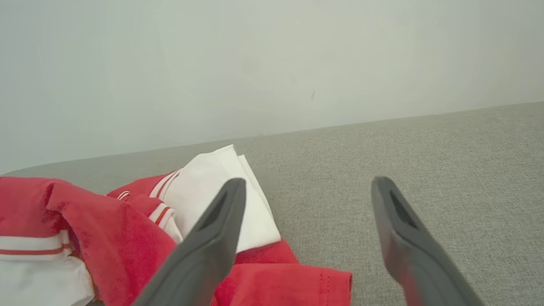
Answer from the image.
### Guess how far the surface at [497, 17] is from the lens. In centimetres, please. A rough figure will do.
43

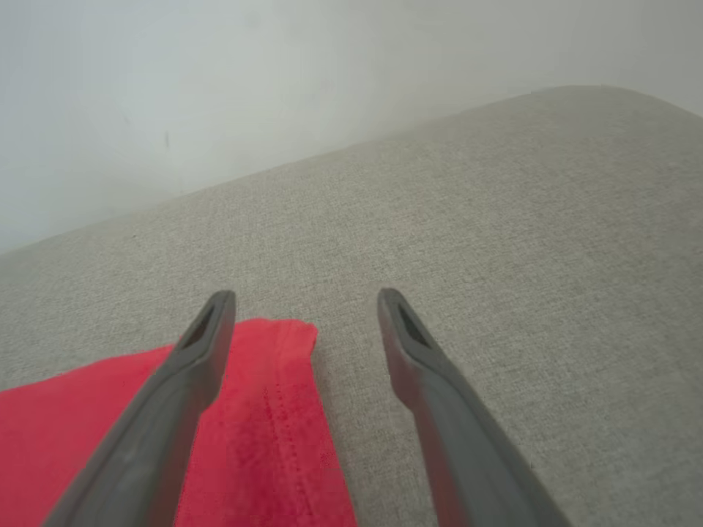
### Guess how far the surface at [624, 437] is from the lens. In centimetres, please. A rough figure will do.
12

